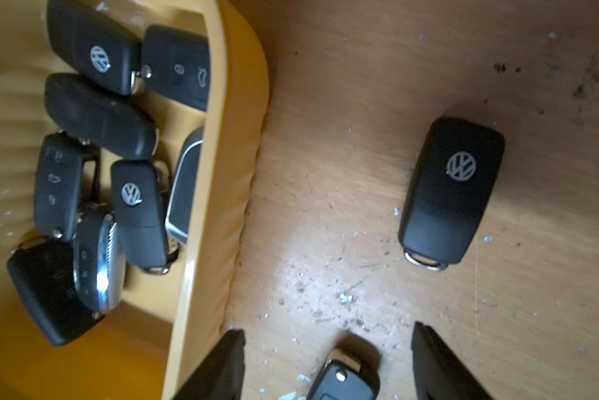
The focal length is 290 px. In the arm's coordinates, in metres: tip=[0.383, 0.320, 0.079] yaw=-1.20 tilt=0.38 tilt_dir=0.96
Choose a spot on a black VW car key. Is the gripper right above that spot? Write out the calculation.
Black VW car key: at (66, 155)
Spot straight below the gripper: (349, 257)
Gap right in the image: about -0.172 m
Gap up in the image: about 0.052 m
Image right, in the arm's axes = (cos(yaw), sin(yaw)) = (cos(-1.20), sin(-1.20)) = (0.362, -0.932)
Image up, in the arm's axes = (-sin(yaw), cos(yaw)) = (0.932, 0.362)
Move = gap right * image right + gap up * image up = -0.172 * (0.362, -0.932) + 0.052 * (0.932, 0.362) = (-0.014, 0.179) m
Goal = tip + move = (0.383, 0.320) + (-0.014, 0.179) = (0.369, 0.499) m
Distance to move = sqrt((-0.014)^2 + 0.179^2) = 0.180 m
Lined up (within 0.02 m)? 0.180 >= 0.02, so no
